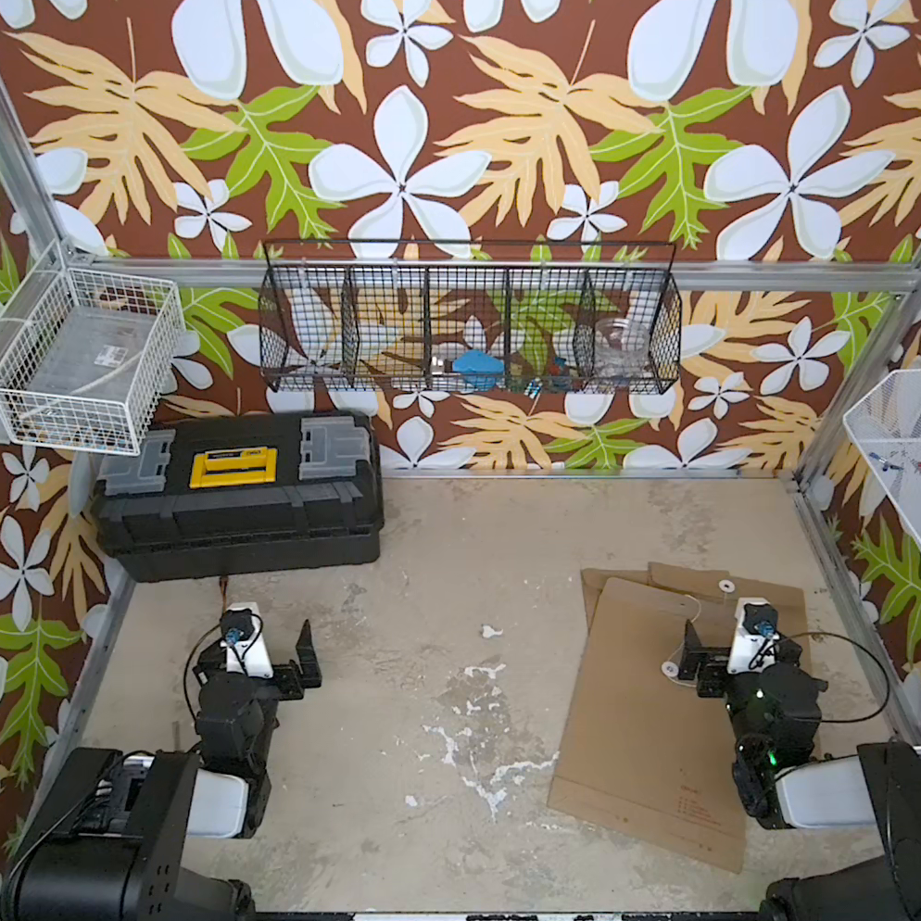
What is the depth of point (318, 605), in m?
1.06
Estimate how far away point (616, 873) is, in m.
0.82
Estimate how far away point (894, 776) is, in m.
0.49
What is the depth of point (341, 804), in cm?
86.6
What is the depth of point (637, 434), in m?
1.20
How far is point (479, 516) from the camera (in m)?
1.17
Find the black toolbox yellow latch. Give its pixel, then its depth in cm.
(232, 493), 97.7 cm
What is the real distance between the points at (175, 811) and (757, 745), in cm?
59.0
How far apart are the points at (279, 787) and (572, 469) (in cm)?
75.2
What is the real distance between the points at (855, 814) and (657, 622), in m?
0.47
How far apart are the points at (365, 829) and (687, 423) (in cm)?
84.2
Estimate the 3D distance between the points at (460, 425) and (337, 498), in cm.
31.5
